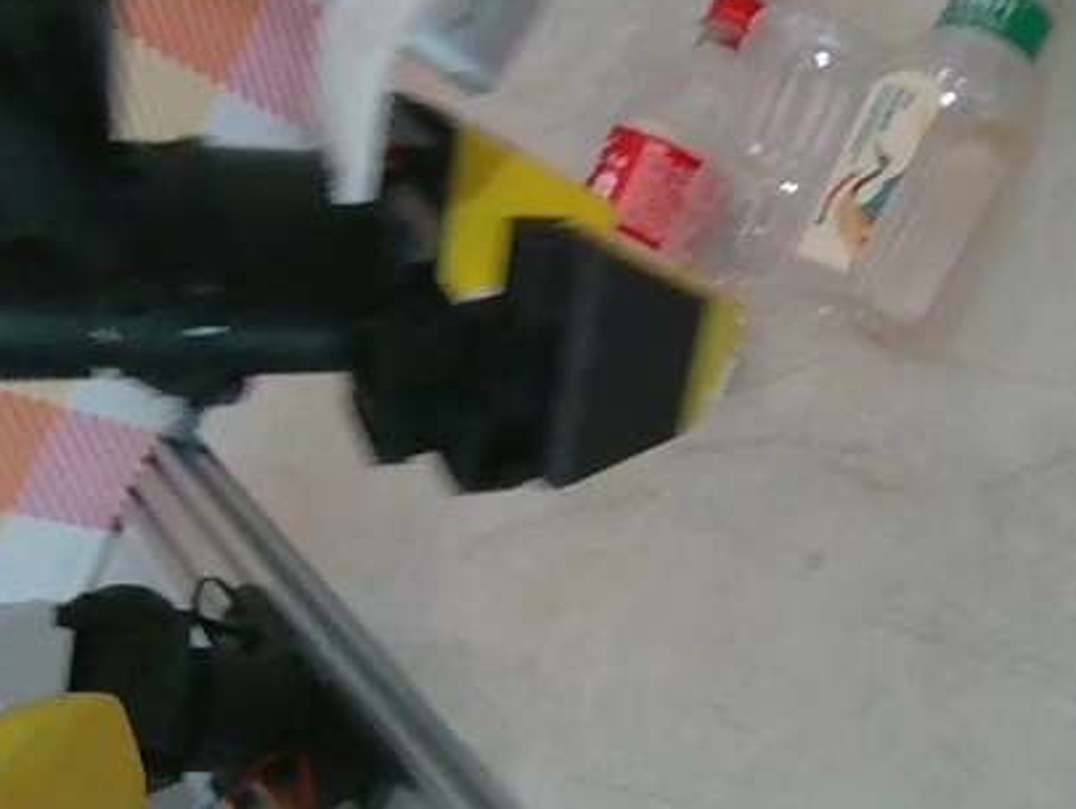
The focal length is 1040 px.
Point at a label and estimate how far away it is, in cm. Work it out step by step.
Pixel: (905, 102)
Edges: (817, 261), (920, 76)
Span in pixels = sqrt((920 - 817)**2 + (261 - 76)**2) = 212 px
True span ~ 7.6 cm
Depth = focal length * true span / span in pixels = 1040 * 7.6 / 212 = 37.3 cm
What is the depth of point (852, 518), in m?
0.40
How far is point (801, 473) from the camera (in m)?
0.42
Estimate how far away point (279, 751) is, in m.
0.54
